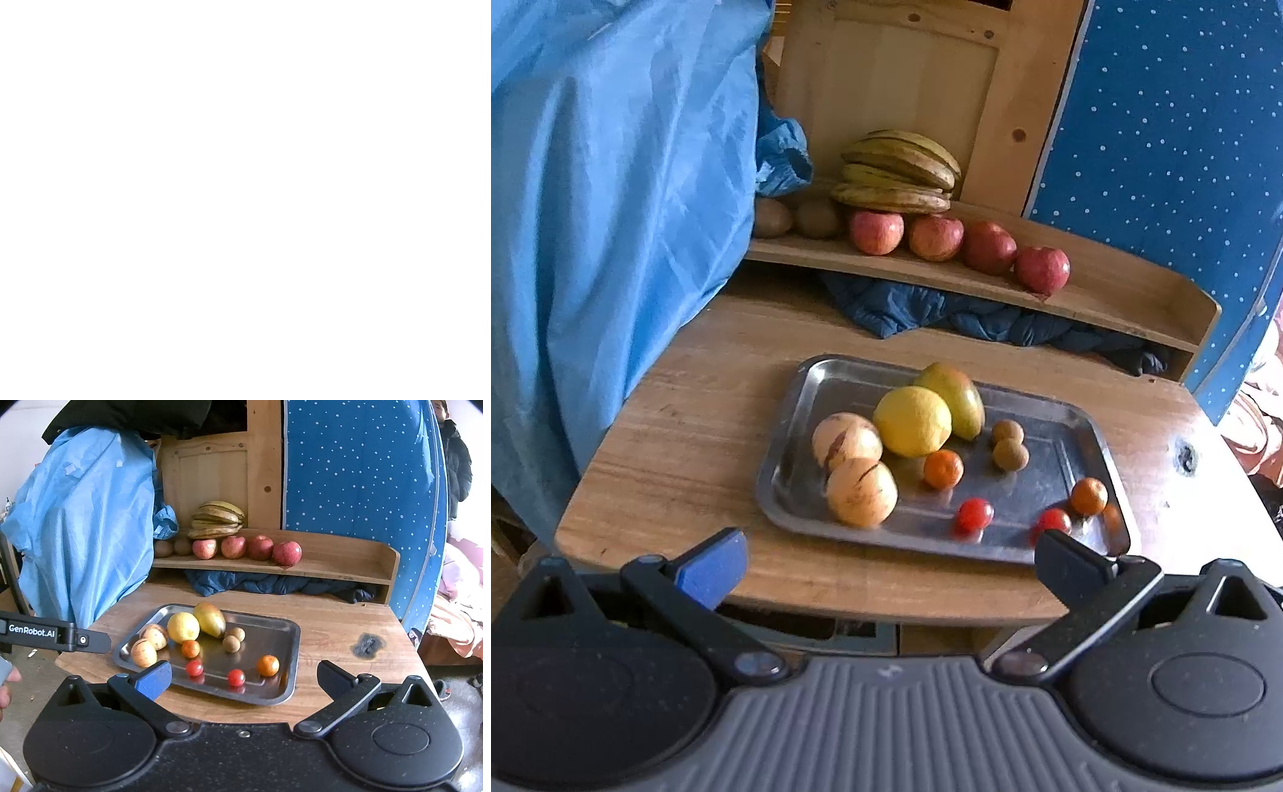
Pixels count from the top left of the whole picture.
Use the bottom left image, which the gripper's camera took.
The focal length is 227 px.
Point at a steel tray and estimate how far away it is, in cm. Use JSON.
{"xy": [280, 640], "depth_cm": 40.3}
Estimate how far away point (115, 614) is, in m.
0.481
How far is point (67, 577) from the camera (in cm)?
42.0
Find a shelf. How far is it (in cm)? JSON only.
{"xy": [346, 562], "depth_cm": 55.6}
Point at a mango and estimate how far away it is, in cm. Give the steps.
Position in the image: (209, 619)
Endpoints: (202, 602), (219, 637)
Apparent size = sqrt((219 - 202)**2 + (637 - 602)**2) = 39 px
Real size ~ 7.4 cm
Distance from the camera = focal length * real size / apparent size = 227 * 7.4 / 39 = 43.1 cm
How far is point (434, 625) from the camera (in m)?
0.818
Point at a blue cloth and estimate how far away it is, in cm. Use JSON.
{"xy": [84, 520], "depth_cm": 38.5}
